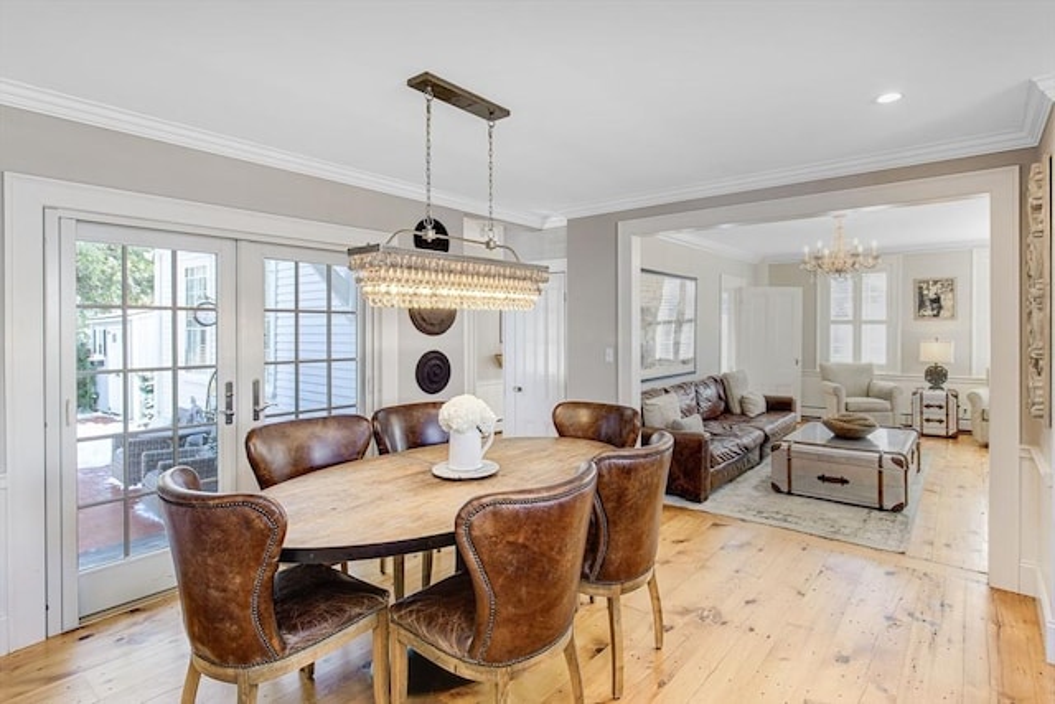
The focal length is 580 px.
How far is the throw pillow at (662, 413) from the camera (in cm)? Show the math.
Endpoints: (642, 413), (681, 413)
Physical size ≈ 32.0 cm
Size in the image = 681 - 642 = 39 px
Depth = focal length · physical size / size in the image = 580 · 32.0 / 39 = 475.9 cm
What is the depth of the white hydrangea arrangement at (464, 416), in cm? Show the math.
Endpoints: (438, 415), (498, 419)
Physical size ≈ 25.3 cm
Size in the image = √((498 - 438)² + (419 - 415)²) = 60 px
Depth = focal length · physical size / size in the image = 580 · 25.3 / 60 = 244.6 cm
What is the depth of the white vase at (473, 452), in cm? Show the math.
Endpoints: (448, 441), (493, 441)
Physical size ≈ 18.9 cm
Size in the image = 493 - 448 = 45 px
Depth = focal length · physical size / size in the image = 580 · 18.9 / 45 = 243.6 cm
